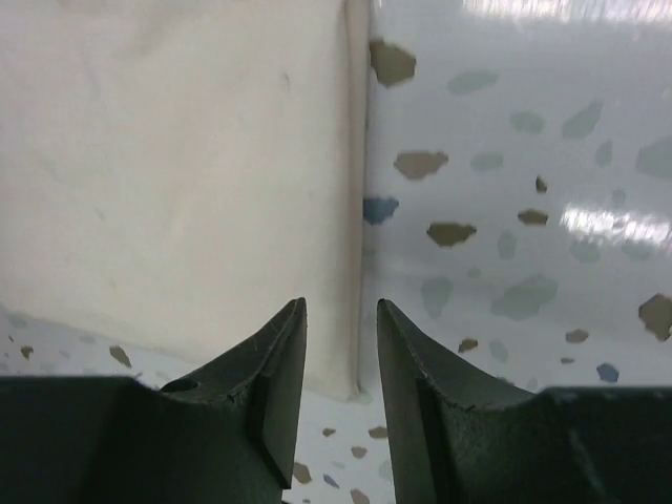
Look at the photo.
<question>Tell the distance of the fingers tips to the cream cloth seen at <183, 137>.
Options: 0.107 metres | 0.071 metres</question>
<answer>0.107 metres</answer>
